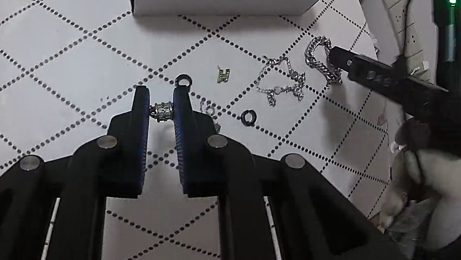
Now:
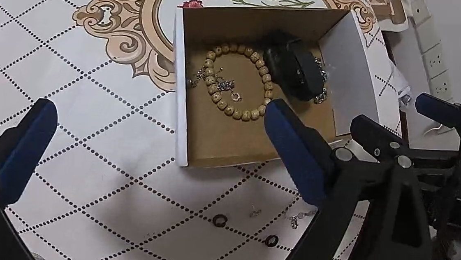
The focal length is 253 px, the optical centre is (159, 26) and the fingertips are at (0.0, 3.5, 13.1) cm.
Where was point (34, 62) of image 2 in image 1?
out of view
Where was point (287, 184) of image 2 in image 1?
[255, 51]
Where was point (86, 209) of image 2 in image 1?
[34, 71]
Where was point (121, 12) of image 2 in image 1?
out of view
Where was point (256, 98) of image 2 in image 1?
out of view
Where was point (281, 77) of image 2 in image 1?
out of view
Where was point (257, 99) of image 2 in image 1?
out of view
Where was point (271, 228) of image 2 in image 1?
[245, 100]
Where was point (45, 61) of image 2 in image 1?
out of view
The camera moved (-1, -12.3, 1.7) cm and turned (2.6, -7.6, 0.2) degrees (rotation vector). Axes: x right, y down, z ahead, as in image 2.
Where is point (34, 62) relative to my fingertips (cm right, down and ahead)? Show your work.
Match in image 1: out of view, so can't triangulate
Depth ≈ 25.3 cm
Right of the camera ≈ -13.8 cm
Down from the camera ≈ 3.9 cm
Offset = (right, down, depth) - fingertips = (-13.8, 3.9, 25.3) - (0.0, 3.5, 13.1) = (-13.8, 0.4, 12.2) cm
Would closing now pinch that exact spot? no
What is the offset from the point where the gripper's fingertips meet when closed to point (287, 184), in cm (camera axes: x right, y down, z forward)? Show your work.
Match in image 1: (255, 51)
Lens distortion: too large to triangulate
Depth ≈ 18.8 cm
Right of the camera ≈ 12.5 cm
Down from the camera ≈ 15.4 cm
Offset = (right, down, depth) - fingertips = (12.5, 15.4, 18.8) - (0.0, 3.5, 13.1) = (12.5, 11.9, 5.7) cm
Would closing now pinch that exact spot? no
